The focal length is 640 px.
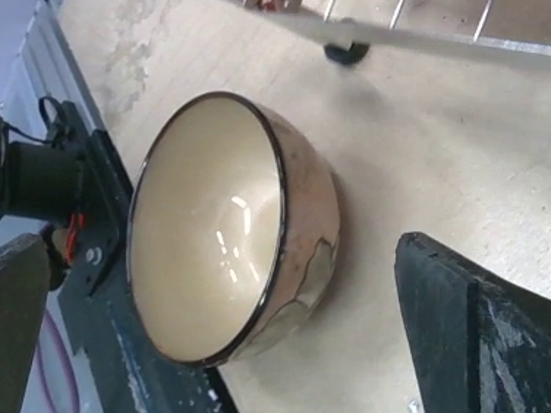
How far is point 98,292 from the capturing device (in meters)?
0.490

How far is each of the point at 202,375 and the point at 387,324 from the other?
140mm

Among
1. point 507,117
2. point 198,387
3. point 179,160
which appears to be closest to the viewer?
point 507,117

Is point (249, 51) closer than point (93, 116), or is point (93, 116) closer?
point (249, 51)

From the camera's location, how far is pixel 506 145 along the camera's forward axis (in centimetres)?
25.8

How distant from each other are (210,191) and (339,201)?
75 millimetres

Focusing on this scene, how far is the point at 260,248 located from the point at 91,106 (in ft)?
0.946

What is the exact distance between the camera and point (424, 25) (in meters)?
0.297

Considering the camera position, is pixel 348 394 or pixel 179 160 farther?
pixel 179 160

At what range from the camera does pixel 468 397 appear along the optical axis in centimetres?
11.0

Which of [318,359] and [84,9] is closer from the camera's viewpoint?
[318,359]

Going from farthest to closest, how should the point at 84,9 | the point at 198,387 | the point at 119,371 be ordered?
1. the point at 84,9
2. the point at 119,371
3. the point at 198,387

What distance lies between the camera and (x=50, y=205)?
0.506 meters

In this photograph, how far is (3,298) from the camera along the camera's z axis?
4.54 inches

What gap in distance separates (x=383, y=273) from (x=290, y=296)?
0.171 feet

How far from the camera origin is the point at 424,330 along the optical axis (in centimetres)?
13.3

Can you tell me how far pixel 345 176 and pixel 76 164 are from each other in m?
0.286

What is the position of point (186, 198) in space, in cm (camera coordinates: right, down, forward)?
(-5.0, -0.5, 35.1)

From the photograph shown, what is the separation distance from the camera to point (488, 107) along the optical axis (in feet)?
0.874

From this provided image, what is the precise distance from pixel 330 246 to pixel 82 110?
36.9 cm

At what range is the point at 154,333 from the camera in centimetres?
31.3

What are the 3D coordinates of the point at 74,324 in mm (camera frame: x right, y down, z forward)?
(-165, 96, 513)

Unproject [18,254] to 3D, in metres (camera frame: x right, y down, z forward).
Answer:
(-0.052, 0.010, 0.124)
